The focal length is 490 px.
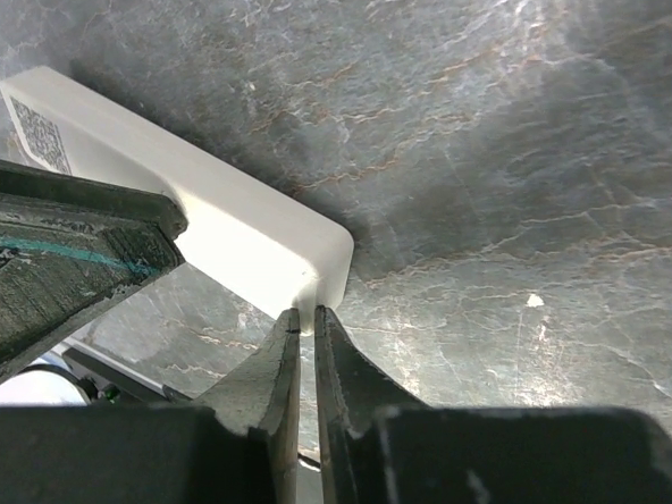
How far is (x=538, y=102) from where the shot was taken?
0.099 metres

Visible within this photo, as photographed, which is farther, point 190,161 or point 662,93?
point 190,161

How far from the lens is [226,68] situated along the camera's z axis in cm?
14.2

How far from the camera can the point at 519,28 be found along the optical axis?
94mm

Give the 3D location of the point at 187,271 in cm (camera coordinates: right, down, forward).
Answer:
(-6.7, 0.9, 21.9)

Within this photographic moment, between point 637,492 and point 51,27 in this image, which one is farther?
point 51,27

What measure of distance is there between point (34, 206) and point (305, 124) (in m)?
0.070

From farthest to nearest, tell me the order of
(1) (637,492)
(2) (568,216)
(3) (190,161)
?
(3) (190,161) → (2) (568,216) → (1) (637,492)

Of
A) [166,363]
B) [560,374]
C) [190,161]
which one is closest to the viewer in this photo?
[560,374]

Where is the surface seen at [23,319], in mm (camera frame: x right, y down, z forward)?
(-74, 16, 111)

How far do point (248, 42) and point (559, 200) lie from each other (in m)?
0.088

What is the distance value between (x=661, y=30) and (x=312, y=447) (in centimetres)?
21.2

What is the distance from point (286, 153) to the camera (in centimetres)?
14.5

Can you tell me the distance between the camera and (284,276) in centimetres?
14.0

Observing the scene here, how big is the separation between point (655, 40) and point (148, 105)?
15.0 cm

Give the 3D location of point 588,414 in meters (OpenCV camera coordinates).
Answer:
(0.017, 0.011, 0.034)

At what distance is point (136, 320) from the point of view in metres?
0.287

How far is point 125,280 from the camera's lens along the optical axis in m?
0.117

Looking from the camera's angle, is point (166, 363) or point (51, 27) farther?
point (166, 363)

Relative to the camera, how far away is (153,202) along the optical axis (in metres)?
0.150

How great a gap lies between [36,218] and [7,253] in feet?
0.035

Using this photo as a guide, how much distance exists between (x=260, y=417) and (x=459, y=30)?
0.083m

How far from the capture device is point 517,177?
10.9cm
